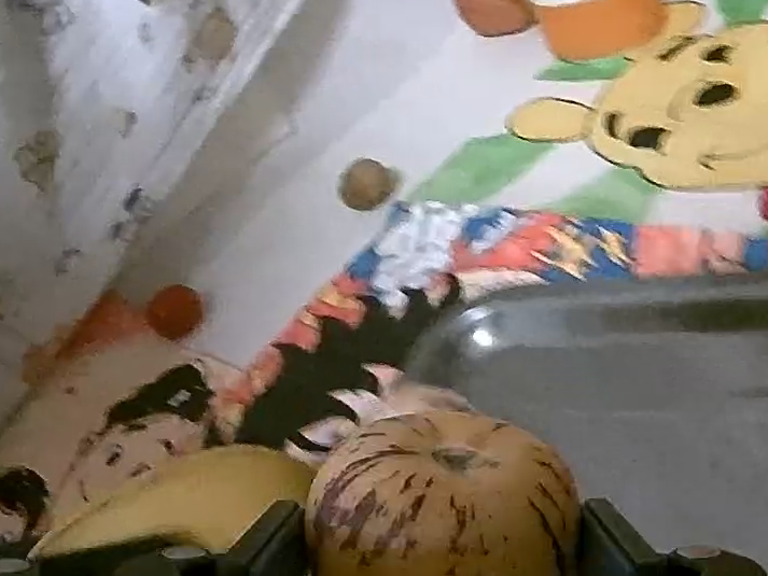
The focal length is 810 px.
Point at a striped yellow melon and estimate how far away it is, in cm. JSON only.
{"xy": [441, 523], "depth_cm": 12.1}
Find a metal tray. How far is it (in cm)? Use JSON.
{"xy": [764, 417], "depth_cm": 24.0}
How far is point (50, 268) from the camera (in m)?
0.42
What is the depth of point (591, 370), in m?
0.29
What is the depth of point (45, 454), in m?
0.42
